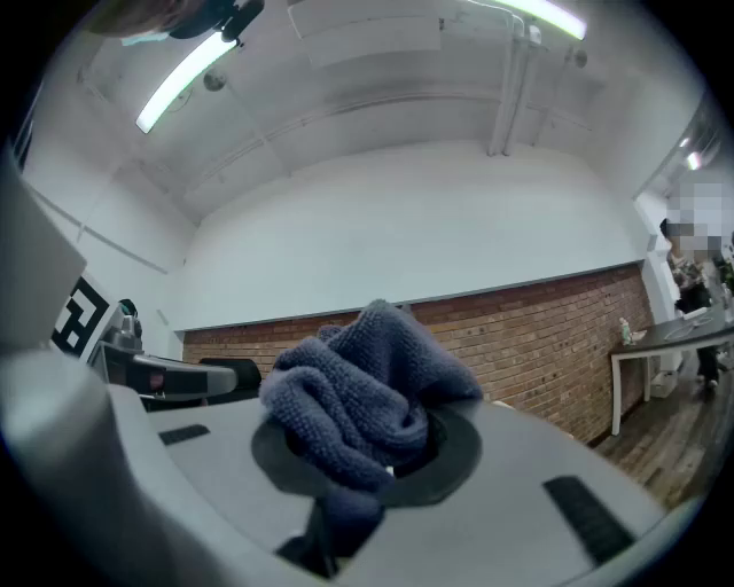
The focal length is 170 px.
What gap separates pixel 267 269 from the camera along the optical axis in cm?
130.6

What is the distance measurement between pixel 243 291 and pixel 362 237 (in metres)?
1.10

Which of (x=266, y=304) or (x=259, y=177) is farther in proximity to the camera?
(x=259, y=177)

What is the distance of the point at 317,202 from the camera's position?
1.45m

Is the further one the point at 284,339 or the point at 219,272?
the point at 219,272

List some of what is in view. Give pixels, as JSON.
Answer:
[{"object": "crumpled cloth", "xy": [360, 385]}]

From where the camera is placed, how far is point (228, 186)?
1.72 meters

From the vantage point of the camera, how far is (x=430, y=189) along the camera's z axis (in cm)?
124.0

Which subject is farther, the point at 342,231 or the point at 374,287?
the point at 342,231

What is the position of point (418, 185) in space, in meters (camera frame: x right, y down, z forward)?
(0.398, -0.903, 1.280)

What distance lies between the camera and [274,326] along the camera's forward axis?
1.29 meters

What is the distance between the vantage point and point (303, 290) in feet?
3.82

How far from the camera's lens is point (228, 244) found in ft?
5.18

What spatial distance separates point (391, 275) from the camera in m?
1.06

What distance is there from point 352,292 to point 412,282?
0.37m

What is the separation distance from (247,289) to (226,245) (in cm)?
81.2

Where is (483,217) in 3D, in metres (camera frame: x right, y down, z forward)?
(0.821, -0.555, 1.070)

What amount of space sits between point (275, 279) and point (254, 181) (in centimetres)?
161.2
